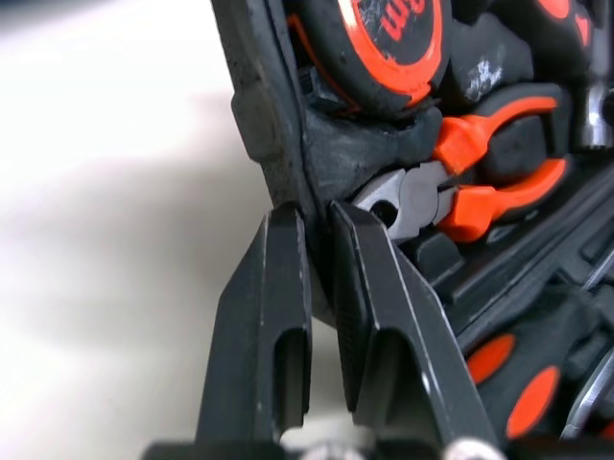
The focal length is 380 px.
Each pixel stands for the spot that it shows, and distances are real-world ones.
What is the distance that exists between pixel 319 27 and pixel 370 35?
0.01 m

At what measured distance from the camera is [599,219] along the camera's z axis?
14.2 cm

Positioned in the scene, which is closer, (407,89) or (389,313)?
(389,313)

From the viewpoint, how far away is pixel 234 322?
6.1 cm

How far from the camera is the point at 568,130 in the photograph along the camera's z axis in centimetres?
15.4

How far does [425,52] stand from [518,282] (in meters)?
0.08

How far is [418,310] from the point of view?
6.2 cm

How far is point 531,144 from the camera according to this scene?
14.6cm

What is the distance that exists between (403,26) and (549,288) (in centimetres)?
9.7

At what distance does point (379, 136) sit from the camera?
0.11 metres

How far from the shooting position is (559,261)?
0.13 meters

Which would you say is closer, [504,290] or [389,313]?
[389,313]

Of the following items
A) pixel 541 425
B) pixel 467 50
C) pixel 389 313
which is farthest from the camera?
pixel 467 50

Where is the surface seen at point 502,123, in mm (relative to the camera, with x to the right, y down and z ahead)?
(70, -38, 136)

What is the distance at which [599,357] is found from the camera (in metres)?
0.11

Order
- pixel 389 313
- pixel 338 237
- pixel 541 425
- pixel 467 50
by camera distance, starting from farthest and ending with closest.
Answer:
pixel 467 50 → pixel 541 425 → pixel 338 237 → pixel 389 313

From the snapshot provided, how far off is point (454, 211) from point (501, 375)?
5.1cm

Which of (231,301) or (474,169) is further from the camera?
(474,169)

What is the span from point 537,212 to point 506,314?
1.86 inches

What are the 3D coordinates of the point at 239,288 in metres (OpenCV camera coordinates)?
(-0.012, 0.010, 0.066)

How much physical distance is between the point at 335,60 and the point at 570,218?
0.11 m

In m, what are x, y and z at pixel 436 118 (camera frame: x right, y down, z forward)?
(0.041, -0.036, 0.121)

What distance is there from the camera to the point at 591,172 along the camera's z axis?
15.0cm
